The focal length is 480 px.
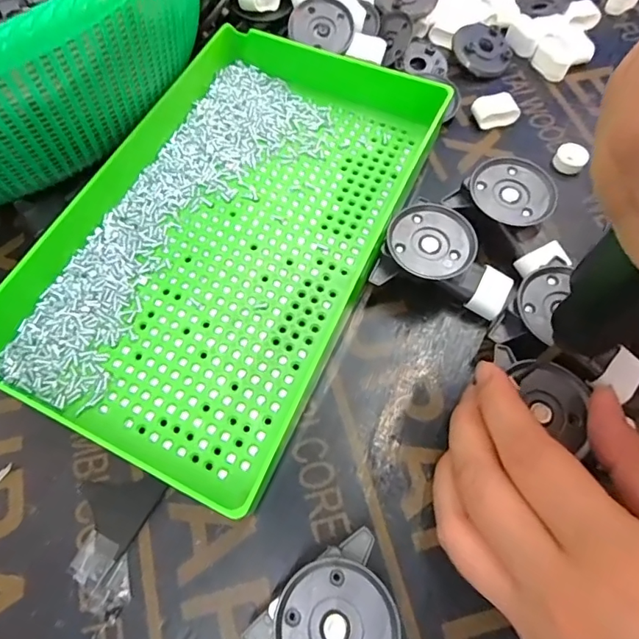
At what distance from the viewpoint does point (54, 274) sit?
0.238 meters

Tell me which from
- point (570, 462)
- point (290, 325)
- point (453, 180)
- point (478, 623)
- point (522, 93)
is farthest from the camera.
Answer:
point (522, 93)

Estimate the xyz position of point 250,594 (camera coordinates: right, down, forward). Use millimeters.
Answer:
(-28, 111, 201)

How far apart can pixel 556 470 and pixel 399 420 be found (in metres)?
0.078

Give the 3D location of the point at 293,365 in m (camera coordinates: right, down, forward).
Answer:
(-0.013, 0.021, 0.228)

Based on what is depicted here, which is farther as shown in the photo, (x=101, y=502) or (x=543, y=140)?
(x=543, y=140)

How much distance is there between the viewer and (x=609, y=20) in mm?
348

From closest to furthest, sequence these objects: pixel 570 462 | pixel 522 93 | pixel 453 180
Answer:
pixel 570 462 < pixel 453 180 < pixel 522 93

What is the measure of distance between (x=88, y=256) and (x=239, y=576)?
6.61 inches

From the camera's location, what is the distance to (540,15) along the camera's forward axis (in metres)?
0.336

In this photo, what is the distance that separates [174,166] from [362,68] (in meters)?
0.123

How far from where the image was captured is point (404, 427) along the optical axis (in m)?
0.230

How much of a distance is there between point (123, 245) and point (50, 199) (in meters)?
0.057

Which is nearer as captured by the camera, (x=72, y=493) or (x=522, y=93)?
(x=72, y=493)

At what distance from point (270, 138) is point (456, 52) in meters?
0.148

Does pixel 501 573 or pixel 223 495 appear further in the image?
pixel 223 495

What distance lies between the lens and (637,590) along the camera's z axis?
0.473ft

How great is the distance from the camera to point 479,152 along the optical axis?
29.8cm

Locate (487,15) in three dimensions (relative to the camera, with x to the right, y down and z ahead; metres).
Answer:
(0.120, -0.218, 0.341)

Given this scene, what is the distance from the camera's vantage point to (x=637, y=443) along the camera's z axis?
18.7 centimetres

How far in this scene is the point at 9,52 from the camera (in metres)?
0.165

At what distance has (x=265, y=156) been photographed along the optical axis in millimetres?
278

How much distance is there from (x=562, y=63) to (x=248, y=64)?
0.682 feet
